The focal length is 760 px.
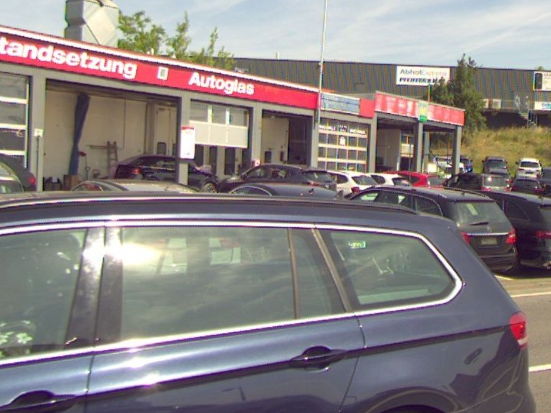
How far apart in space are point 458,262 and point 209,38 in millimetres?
54782

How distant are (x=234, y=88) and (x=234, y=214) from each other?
25.1 metres

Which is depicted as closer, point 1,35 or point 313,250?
point 313,250

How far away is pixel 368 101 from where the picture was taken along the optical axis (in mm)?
34848

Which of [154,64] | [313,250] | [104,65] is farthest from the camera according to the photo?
[154,64]

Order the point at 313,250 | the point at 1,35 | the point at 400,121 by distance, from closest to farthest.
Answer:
1. the point at 313,250
2. the point at 1,35
3. the point at 400,121

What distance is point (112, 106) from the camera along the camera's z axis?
30.9 meters

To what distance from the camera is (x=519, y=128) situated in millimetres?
76926

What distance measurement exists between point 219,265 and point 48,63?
19.9m

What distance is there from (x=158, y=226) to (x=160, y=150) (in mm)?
25680

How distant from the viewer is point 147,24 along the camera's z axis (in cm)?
4958

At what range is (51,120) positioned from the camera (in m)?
28.7

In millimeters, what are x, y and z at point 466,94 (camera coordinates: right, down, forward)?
(18675, -10450, 73107)

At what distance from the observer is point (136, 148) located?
32.0 metres

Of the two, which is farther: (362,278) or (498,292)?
(362,278)

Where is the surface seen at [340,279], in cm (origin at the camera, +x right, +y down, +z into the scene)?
(38, 40, 435)

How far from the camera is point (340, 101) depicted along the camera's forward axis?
108 ft

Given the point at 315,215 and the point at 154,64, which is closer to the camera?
the point at 315,215

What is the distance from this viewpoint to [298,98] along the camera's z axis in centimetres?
3062

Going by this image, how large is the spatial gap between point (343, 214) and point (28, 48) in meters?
19.7

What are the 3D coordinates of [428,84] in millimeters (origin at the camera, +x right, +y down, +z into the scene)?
(15383, -11743, 75377)

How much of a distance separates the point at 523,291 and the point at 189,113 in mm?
27930

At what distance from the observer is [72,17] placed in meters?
37.8
